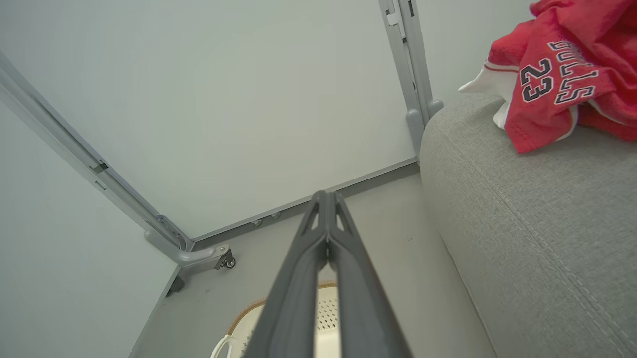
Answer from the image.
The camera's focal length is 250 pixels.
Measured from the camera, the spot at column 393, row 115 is 28.2 inches away.
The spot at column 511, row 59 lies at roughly 10.2 inches from the camera.
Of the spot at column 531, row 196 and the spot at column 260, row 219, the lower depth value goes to the spot at column 531, row 196.
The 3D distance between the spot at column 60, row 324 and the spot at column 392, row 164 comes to 38.3 inches.
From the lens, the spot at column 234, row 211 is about 35.9 inches away.
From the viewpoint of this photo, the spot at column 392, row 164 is 31.8 inches away.
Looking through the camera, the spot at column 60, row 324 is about 20.6 inches away.
